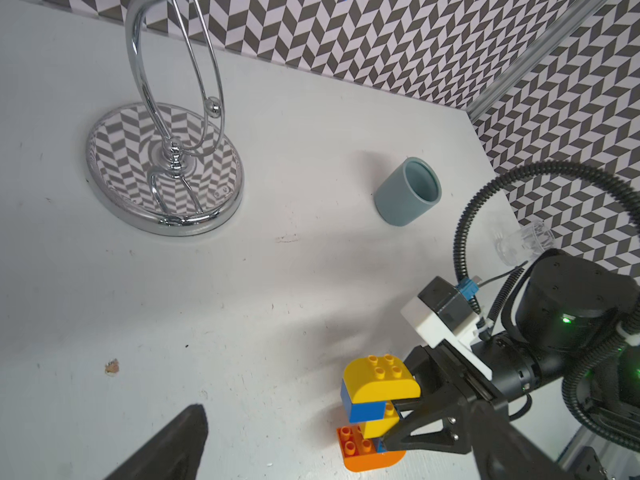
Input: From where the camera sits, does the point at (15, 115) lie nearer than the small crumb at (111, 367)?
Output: no
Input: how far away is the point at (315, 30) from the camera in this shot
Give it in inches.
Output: 18.1
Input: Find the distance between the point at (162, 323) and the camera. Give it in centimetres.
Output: 25.1
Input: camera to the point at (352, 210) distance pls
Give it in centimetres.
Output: 42.1
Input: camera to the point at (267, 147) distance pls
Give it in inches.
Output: 15.5
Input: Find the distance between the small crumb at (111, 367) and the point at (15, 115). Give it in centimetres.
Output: 24.6
